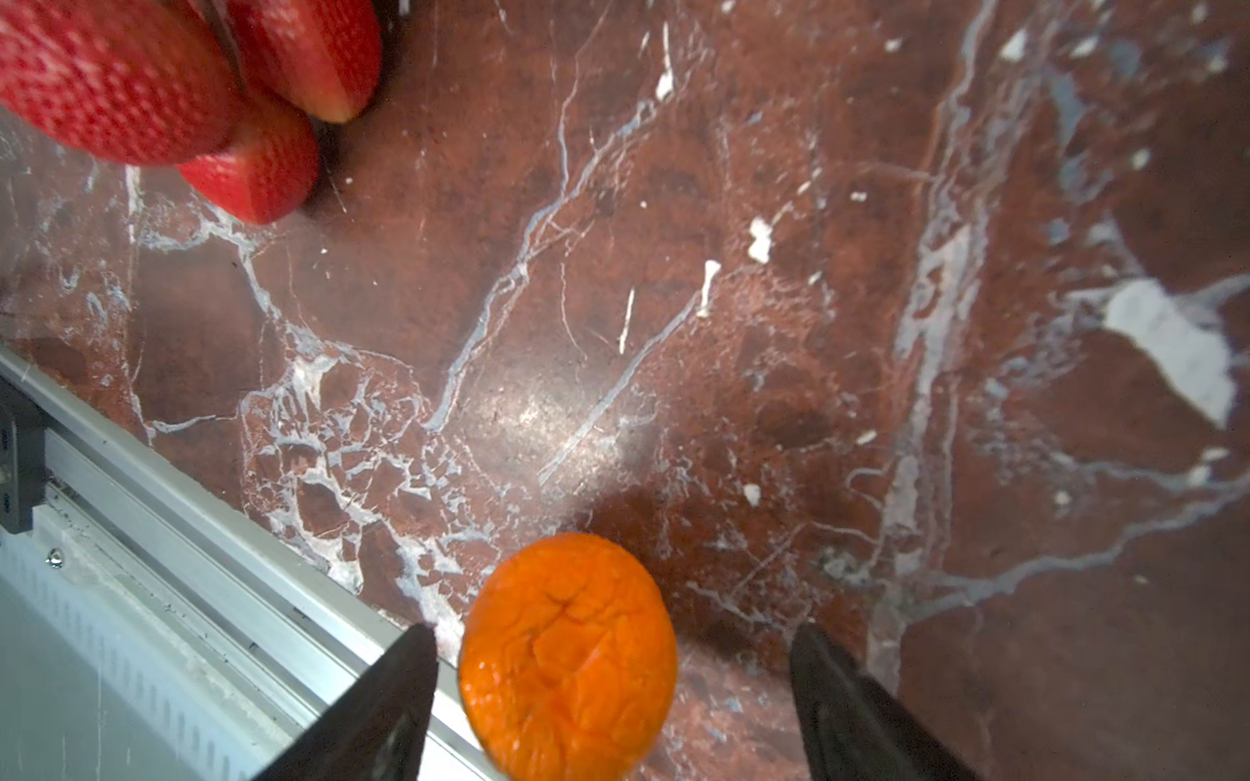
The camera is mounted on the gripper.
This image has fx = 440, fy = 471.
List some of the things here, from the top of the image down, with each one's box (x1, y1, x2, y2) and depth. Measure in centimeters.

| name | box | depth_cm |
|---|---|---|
| red strawberry | [225, 0, 381, 122] | 10.6 |
| red strawberry | [178, 90, 319, 224] | 11.8 |
| orange fruit | [459, 533, 677, 781] | 9.1 |

